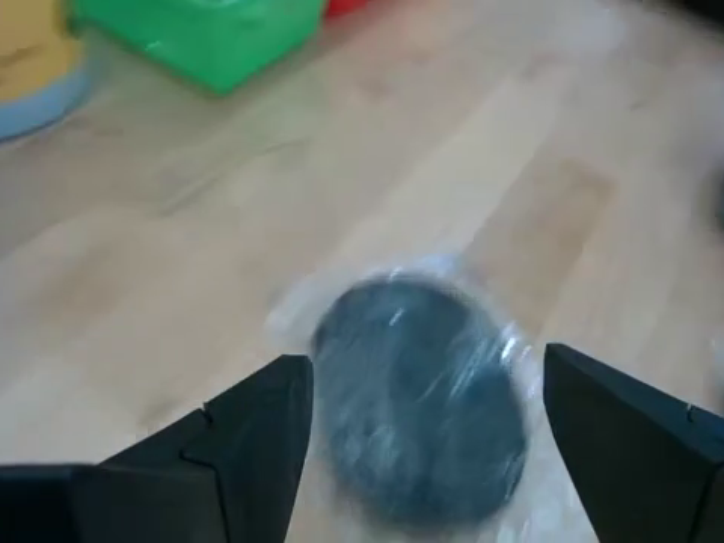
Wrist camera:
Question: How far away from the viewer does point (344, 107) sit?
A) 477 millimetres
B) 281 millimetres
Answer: B)

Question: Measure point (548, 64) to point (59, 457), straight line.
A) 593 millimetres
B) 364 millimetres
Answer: B)

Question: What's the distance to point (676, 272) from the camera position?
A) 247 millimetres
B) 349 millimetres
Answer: A)

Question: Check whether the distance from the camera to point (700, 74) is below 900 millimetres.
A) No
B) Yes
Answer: B)

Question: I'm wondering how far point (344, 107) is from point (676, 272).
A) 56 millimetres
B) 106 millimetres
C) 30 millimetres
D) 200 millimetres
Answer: D)

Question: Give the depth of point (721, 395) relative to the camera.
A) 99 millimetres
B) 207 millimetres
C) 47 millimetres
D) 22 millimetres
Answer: B)

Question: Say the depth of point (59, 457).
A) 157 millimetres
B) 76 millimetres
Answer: A)

